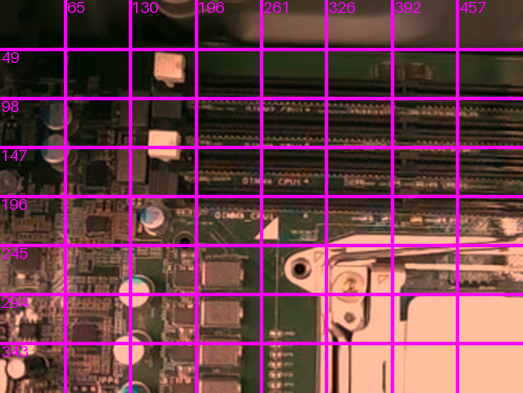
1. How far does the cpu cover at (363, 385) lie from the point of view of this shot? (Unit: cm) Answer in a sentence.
The cpu cover at (363, 385) lies at roughly 16.4cm from the camera.
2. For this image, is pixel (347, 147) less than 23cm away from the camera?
yes
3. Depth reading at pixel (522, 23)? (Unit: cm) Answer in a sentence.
In camera coordinates, pixel (522, 23) has a depth of 17.0cm.
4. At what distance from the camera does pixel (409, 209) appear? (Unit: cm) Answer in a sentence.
The depth of pixel (409, 209) is 17.7cm.
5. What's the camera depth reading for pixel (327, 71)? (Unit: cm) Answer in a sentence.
The depth at pixel (327, 71) is 18.4cm.
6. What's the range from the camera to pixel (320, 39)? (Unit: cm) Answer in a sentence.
Looking through the camera, pixel (320, 39) is about 18.6cm away.
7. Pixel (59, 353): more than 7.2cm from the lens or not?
yes
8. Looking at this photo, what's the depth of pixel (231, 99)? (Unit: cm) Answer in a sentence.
The estimated depth of pixel (231, 99) from the camera is 18.1cm.
